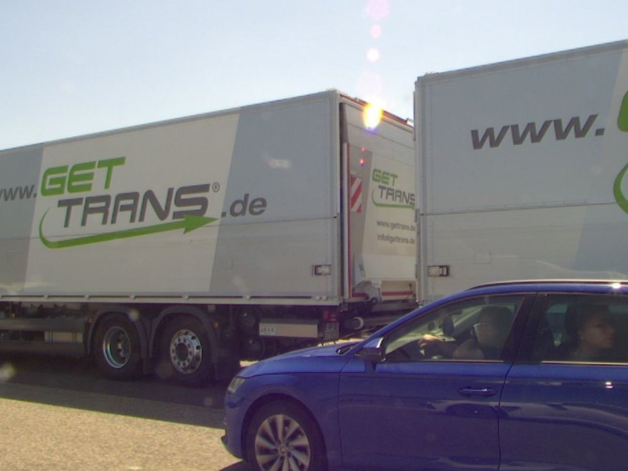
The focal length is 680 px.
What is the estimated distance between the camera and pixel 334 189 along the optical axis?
325 inches

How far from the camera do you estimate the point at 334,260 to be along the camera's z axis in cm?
813

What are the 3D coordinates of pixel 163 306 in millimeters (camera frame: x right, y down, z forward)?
(-2326, 1075, 10585)

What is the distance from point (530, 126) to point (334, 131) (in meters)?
2.44

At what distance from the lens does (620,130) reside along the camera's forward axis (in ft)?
20.9

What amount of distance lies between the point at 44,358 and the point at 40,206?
3.28m

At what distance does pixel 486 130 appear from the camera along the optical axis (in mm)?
7111

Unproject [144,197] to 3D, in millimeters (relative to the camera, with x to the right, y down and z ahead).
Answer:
(-2450, -520, 9963)

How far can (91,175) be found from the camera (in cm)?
1067

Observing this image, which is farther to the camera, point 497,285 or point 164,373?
point 164,373

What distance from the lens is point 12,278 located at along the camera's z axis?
454 inches

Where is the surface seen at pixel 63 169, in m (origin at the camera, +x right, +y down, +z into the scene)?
(-3.93, -0.99, 10.93)

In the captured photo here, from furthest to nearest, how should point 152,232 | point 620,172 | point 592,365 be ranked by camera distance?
point 152,232
point 620,172
point 592,365

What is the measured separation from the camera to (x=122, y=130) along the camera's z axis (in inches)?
403

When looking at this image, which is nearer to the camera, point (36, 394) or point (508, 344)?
point (508, 344)

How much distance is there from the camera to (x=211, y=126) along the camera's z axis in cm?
928

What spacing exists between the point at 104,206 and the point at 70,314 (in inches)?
81.5

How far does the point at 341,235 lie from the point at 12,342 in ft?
22.0

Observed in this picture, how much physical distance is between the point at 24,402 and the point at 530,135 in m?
6.62

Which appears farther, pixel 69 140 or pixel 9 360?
pixel 9 360

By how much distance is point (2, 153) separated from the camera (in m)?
11.9

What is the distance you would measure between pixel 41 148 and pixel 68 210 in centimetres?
118

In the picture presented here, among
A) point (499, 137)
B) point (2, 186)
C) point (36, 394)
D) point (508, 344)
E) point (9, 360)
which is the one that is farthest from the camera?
point (9, 360)
